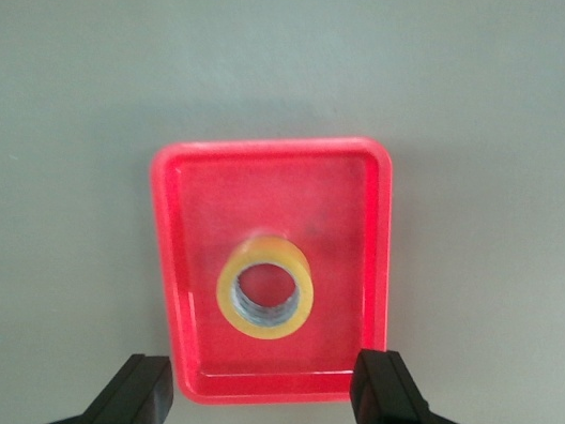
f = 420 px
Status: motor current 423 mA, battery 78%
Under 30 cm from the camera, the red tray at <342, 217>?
no
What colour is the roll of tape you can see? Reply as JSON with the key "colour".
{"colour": "yellow"}
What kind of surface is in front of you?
A plain grey surface
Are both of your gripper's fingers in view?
Yes, both are visible.
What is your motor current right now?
My motor current is 423 mA.
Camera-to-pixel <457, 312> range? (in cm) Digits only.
51.8
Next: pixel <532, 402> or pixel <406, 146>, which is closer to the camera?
pixel <406, 146>
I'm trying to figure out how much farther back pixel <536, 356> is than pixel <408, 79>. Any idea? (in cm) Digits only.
7.5
